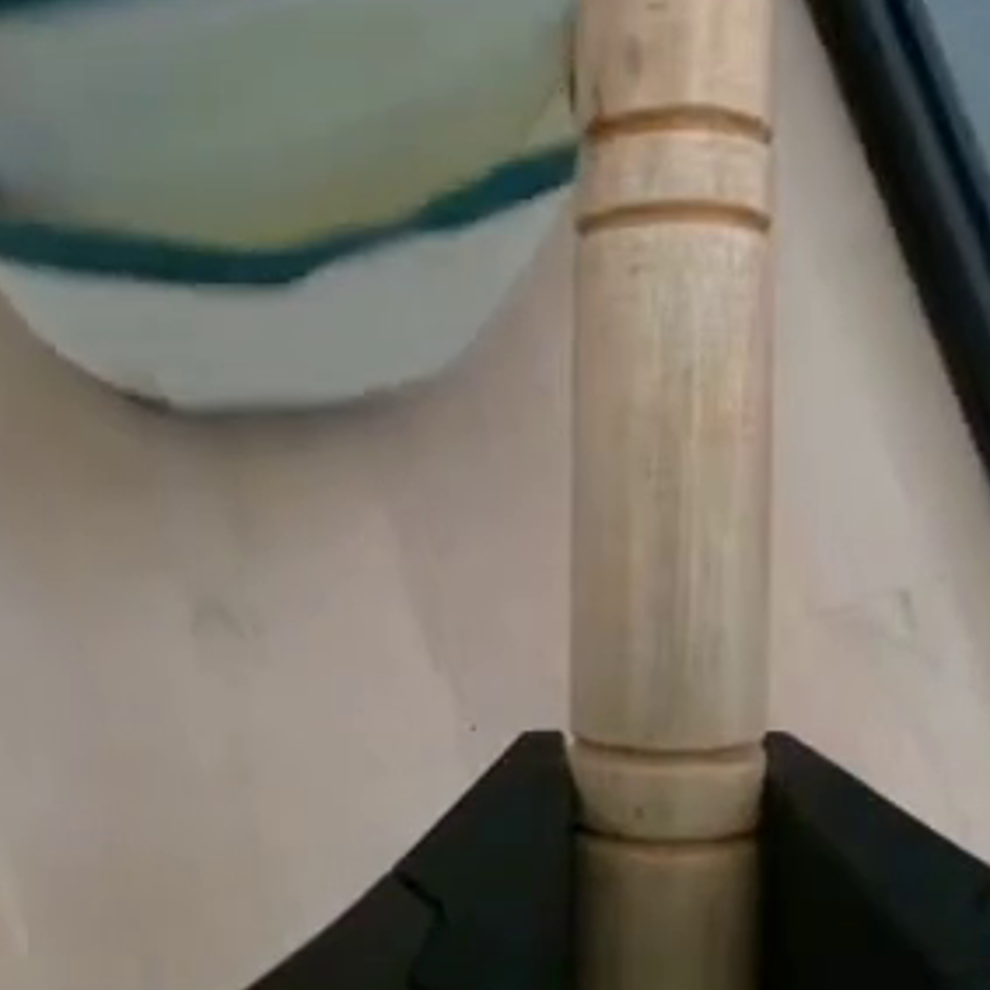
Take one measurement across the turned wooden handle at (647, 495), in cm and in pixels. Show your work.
Real size ≈ 1.6 cm
Opposite edges: (577, 495), (769, 497)
Size in the image = √((769 − 577)² + (497 − 495)²) = 192 px
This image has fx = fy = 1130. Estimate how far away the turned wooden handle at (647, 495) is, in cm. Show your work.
Depth = focal length × real size ÷ size in the image = 1130 × 1.6 ÷ 192 = 9.4 cm
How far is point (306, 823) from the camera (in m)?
0.234
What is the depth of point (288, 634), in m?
0.241
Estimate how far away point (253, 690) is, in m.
0.237
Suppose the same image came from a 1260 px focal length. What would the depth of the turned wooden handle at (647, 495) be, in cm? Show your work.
Depth = focal length × real size ÷ size in the image = 1260 × 1.6 ÷ 192 = 10.5 cm
